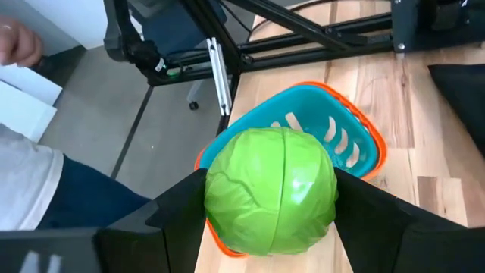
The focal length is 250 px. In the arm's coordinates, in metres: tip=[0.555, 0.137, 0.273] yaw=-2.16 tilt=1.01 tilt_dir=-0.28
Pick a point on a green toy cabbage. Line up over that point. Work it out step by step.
Green toy cabbage: pixel (270, 189)
Where the gripper would land: (270, 178)
Gap right in the image ≈ 0.008 m
Gap up in the image ≈ -0.014 m
Image right, in the arm's axes = (cos(yaw), sin(yaw)) = (cos(-2.16), sin(-2.16)) = (-0.556, -0.831)
Image up, in the arm's axes = (-sin(yaw), cos(yaw)) = (0.831, -0.556)
Move = gap right × image right + gap up × image up = 0.008 × (-0.556, -0.831) + (-0.014) × (0.831, -0.556) = (-0.016, 0.001) m
Goal = tip + move = (0.555, 0.137) + (-0.016, 0.001) = (0.539, 0.138) m
Distance to move = √((-0.016)² + 0.001²) = 0.016 m
Lined up already (within 0.02 m)? 0.016 < 0.02, so yes
